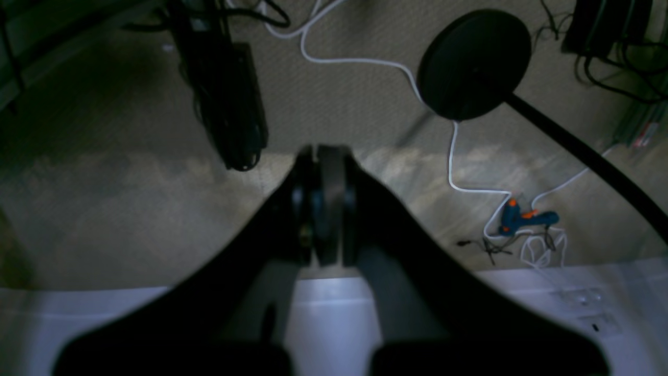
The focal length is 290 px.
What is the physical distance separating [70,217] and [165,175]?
1.043 feet

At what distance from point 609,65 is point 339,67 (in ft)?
1.989

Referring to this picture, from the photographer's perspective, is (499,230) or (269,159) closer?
(269,159)

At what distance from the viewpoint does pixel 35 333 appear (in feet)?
3.098

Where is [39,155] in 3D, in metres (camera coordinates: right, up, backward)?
(-0.656, 0.072, -0.625)

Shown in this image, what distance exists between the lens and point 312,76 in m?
0.569

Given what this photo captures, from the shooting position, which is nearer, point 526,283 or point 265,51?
point 265,51

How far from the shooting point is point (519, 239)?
42.52 inches

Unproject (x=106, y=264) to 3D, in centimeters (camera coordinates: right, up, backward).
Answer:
(-72.7, -24.2, -90.3)

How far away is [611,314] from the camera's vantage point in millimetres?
1225

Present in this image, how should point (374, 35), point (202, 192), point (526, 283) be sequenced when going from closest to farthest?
point (374, 35) → point (202, 192) → point (526, 283)

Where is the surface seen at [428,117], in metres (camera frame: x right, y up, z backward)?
(0.217, 0.164, -0.663)

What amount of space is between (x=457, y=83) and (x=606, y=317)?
1360 millimetres

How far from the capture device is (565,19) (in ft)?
1.791

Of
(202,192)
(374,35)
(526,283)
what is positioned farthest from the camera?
(526,283)

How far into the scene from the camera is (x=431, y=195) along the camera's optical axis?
84.6 cm

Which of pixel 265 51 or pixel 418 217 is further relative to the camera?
pixel 418 217

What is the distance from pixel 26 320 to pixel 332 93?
1.279m

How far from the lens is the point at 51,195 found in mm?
701

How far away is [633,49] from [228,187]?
38.66 inches

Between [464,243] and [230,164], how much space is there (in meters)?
0.849

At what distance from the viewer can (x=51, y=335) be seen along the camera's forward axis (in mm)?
949

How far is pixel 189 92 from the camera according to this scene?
0.569 meters
